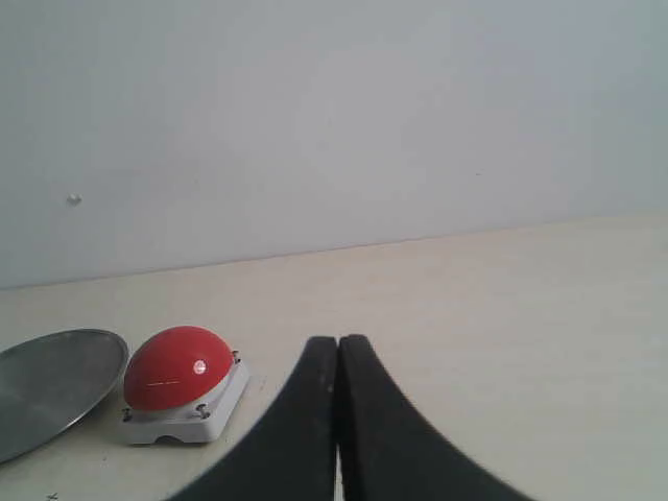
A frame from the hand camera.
Q: Seen from the camera, which is farther off, the red button at pixel (179, 367) or the spot at pixel (218, 20)? Tell me briefly.
A: The spot at pixel (218, 20), by depth.
Q: The spot at pixel (121, 100) — depth? Tell me briefly.
A: Close to 63.3cm.
Q: Depth of the spot at pixel (127, 135) minus depth of the spot at pixel (448, 354)? Tell me briefly.
A: Depth difference is 19.3cm.
Q: From the camera, how far is the spot at pixel (211, 252)? Tell me briefly.
A: The camera is 72.1cm from the spot at pixel (211, 252).
Q: Find the distance between the spot at pixel (130, 411) and the camera. Tell me briefly.
A: 41.9cm, roughly.
Q: depth of the spot at pixel (304, 254)
Tell me briefly.
A: Roughly 71.0cm.
